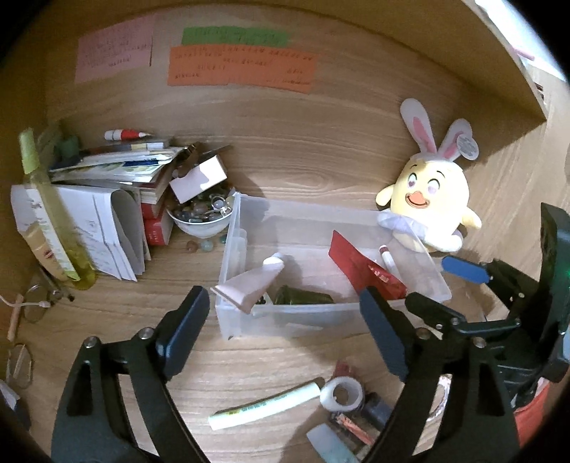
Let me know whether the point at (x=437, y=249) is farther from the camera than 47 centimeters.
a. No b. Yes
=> a. No
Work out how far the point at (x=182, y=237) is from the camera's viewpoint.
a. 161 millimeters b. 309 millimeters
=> b. 309 millimeters
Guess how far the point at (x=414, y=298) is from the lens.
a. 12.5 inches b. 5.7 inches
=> b. 5.7 inches
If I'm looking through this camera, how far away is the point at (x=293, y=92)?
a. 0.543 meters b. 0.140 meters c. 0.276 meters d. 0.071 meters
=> c. 0.276 meters
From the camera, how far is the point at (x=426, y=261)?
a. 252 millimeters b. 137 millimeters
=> a. 252 millimeters
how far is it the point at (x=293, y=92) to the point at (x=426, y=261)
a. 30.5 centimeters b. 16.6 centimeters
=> a. 30.5 centimeters
